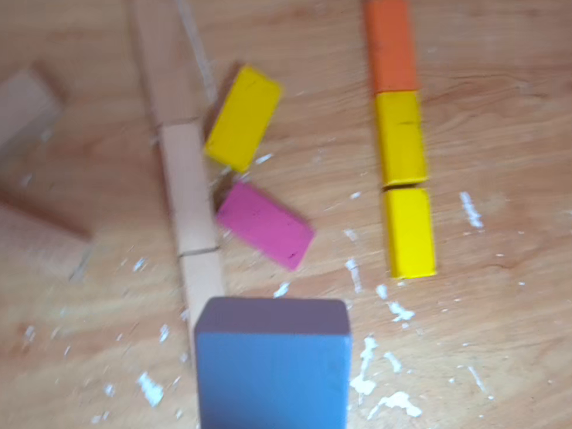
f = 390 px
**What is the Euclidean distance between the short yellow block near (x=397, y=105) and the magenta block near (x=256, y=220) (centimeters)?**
12.4

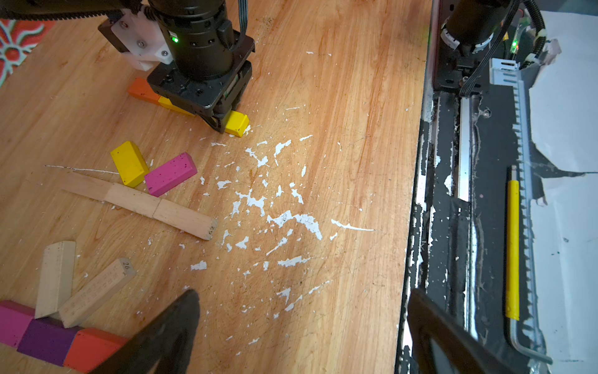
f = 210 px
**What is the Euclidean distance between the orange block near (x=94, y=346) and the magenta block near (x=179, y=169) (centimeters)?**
19.1

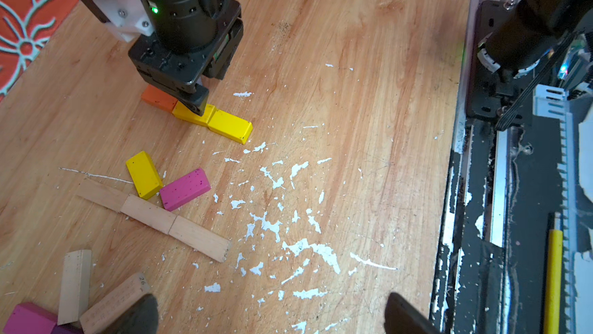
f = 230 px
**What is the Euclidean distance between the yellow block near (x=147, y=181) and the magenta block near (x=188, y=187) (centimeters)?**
6.0

